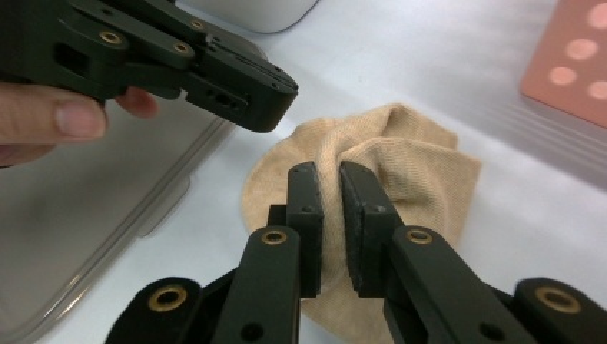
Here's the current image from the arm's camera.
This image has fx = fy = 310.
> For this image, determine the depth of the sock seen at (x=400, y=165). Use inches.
Around 3.7 in.
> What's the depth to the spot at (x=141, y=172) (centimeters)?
I'd say 19.5 cm.
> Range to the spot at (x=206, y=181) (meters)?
I'd say 0.184 m.
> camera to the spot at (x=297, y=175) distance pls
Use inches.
Roughly 3.3 in from the viewpoint.
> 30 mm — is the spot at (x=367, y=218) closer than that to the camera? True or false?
false
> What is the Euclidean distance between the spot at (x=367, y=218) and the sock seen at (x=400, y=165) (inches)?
~1.4 in
